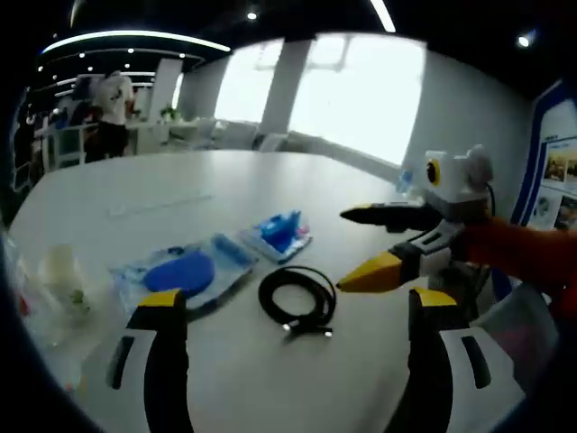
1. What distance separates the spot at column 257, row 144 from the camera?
2.49 m
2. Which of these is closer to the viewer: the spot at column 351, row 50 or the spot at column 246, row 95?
the spot at column 351, row 50
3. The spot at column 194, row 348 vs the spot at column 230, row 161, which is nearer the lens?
the spot at column 194, row 348
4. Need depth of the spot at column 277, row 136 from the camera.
1.44 m
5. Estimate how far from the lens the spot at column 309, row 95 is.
2.44 m
